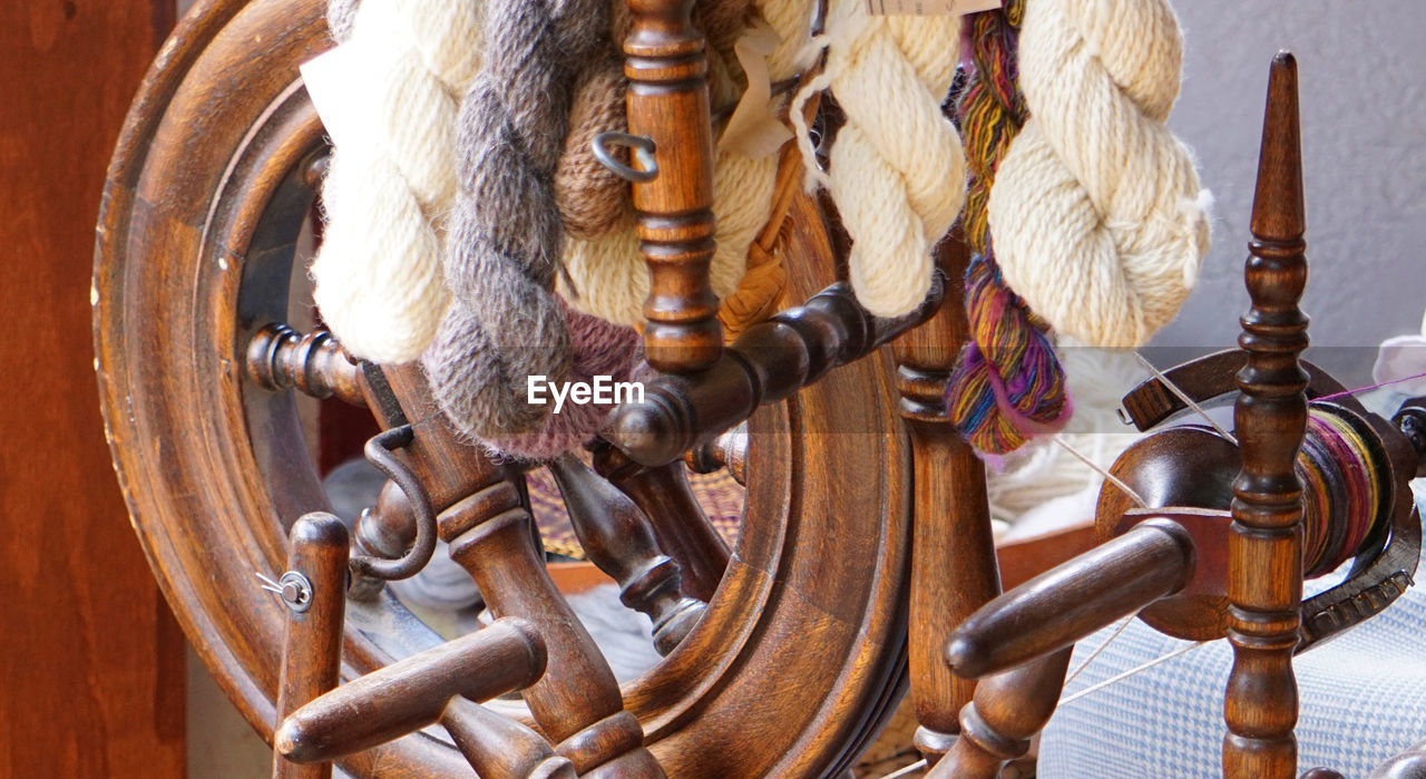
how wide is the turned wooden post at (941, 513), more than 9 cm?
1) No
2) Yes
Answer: 1
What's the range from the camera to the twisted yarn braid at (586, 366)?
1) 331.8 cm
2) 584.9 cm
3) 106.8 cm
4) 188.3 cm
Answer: 3
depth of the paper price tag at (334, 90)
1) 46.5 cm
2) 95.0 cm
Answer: 2
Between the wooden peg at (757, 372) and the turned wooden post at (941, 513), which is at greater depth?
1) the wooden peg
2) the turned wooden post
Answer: 2
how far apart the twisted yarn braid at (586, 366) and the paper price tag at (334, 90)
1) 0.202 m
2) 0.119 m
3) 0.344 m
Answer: 1
